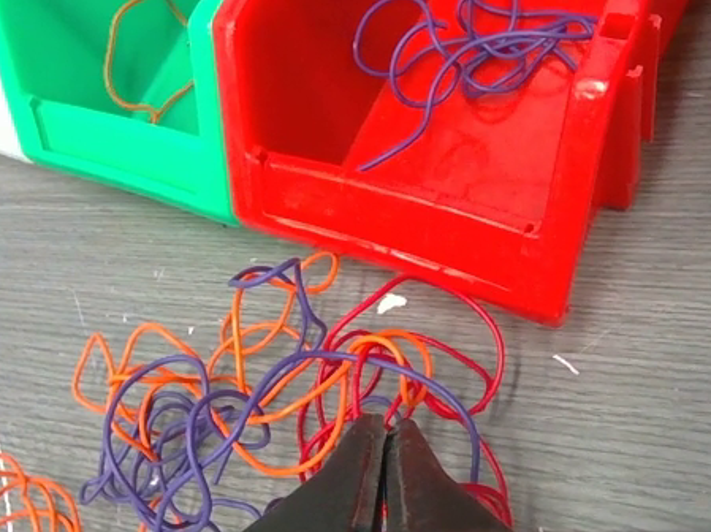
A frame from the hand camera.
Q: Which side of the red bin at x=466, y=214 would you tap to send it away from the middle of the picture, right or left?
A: left
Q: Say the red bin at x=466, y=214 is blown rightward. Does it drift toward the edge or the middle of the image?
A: the edge
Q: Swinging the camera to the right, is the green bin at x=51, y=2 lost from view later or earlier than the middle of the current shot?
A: earlier
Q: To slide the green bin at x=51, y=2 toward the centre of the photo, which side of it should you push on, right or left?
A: left
